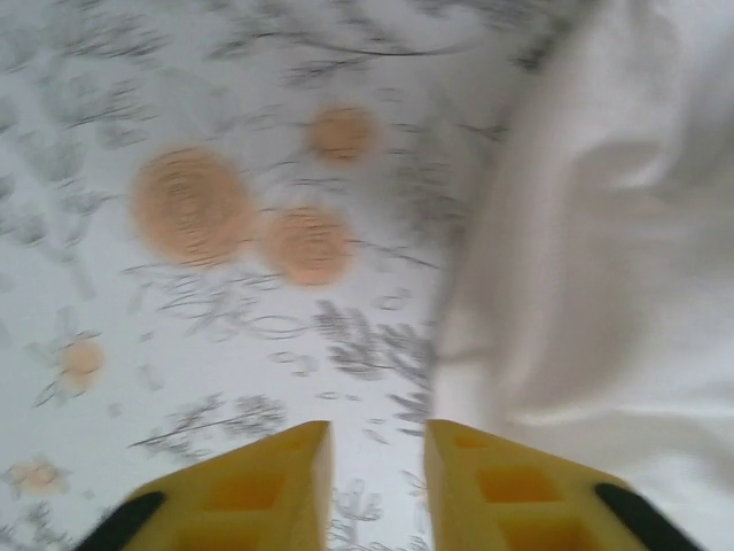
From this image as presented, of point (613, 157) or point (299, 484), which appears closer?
point (299, 484)

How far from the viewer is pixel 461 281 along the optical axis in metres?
0.16

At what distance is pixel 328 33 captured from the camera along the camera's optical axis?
5.71 inches

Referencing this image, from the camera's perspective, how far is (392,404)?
0.16 meters

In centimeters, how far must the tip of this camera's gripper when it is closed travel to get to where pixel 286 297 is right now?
7.5

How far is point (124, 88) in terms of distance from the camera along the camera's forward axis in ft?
0.47

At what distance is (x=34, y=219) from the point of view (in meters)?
0.15

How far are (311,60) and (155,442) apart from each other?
0.474 ft

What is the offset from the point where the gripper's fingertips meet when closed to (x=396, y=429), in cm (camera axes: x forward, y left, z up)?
(7.2, -0.8, -2.3)

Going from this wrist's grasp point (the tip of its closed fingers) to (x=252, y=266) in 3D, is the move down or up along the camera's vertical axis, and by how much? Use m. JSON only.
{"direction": "up", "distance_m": 0.038}

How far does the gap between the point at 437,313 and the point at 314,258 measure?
0.05 m

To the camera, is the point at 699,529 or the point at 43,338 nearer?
the point at 43,338

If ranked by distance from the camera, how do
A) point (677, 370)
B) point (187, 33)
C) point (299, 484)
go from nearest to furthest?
point (299, 484) < point (187, 33) < point (677, 370)

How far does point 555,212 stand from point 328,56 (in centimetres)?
9.4

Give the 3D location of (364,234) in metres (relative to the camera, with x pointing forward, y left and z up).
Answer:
(0.155, 0.002, 0.014)

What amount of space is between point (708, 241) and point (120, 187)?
0.21 metres

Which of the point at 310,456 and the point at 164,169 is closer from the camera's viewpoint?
the point at 310,456

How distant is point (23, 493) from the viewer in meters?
0.16

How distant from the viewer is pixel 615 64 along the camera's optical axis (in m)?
0.15

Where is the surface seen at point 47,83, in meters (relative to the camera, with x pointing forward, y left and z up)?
(0.142, 0.104, 0.062)

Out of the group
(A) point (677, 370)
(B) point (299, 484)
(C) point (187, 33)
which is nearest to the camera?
(B) point (299, 484)

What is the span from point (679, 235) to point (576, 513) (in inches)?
5.63

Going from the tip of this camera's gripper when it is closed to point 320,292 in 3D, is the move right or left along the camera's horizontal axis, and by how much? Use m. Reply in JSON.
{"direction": "left", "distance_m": 0.019}

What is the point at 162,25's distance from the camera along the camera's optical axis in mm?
142

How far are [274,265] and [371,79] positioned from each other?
0.231 feet

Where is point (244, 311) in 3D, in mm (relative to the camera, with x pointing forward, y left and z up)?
(156, 44, -12)

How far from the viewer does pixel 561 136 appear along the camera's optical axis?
6.08 inches
